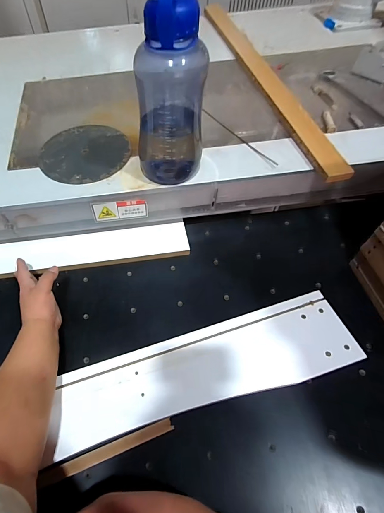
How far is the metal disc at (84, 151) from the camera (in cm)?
57.7
